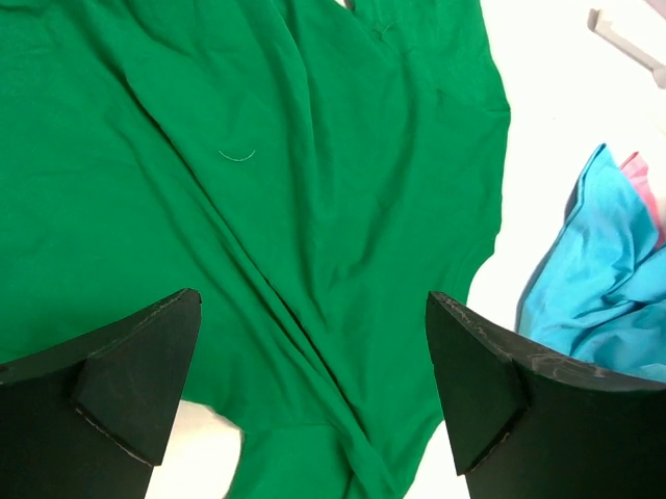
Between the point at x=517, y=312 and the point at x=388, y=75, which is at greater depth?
The point at x=517, y=312

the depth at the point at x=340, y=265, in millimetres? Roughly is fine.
349 mm

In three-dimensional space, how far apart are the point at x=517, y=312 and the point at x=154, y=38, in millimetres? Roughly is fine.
443 mm

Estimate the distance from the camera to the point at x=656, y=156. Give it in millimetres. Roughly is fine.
590 mm

